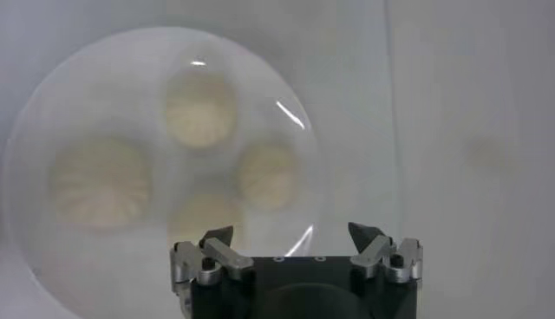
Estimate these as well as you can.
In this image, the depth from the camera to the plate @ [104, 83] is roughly 267 millimeters.
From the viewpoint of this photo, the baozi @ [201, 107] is 321 millimeters away.
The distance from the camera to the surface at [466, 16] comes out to 392 millimeters.
